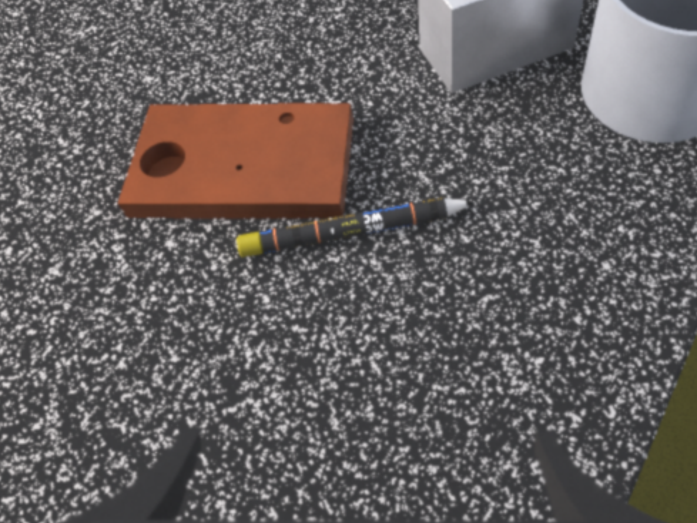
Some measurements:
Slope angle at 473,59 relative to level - 90°
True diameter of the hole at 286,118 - 1.0 centimetres
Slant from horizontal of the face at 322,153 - 0°
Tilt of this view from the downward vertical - 31°
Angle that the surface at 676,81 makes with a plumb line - 0°
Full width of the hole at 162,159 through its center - 2.7 centimetres
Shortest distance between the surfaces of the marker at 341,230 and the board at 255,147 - 0.3 centimetres
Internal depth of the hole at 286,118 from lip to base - 0.4 centimetres
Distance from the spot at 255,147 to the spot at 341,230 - 7.8 centimetres
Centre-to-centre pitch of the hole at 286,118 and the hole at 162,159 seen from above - 7.7 centimetres
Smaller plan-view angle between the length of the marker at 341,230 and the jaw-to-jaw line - 10°
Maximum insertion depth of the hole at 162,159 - 1.4 centimetres
